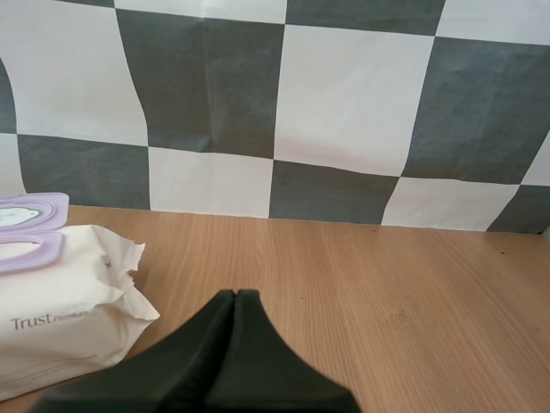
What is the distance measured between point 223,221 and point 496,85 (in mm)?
357

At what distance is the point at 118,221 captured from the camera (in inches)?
16.82

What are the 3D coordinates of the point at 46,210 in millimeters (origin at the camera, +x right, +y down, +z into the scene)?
(-202, 3, 305)

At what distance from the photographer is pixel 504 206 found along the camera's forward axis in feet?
1.52

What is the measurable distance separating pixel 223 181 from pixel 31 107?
0.784 ft

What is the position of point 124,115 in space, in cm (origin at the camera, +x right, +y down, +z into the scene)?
(-17.6, -10.6, 40.4)

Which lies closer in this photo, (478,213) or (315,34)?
(315,34)

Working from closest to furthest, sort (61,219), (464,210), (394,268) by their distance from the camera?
1. (61,219)
2. (394,268)
3. (464,210)

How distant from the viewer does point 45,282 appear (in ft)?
0.72

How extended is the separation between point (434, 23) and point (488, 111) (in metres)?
0.12

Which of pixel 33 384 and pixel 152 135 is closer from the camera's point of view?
pixel 33 384

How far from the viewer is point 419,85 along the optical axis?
37.6 cm

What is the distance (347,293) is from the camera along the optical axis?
35.1 cm

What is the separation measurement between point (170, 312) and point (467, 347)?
10.42 inches

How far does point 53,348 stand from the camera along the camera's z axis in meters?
0.21

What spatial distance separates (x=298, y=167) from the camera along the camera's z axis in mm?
433

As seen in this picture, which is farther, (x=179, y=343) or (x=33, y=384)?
(x=33, y=384)

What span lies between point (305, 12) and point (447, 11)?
14.5 cm

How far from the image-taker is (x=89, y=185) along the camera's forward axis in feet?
1.46

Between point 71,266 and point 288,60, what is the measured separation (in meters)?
0.27

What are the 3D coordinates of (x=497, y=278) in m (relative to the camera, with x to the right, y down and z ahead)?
(0.260, 0.084, 0.396)

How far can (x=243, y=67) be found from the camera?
0.35 metres

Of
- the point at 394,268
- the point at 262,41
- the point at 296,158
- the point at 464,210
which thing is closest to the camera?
the point at 262,41
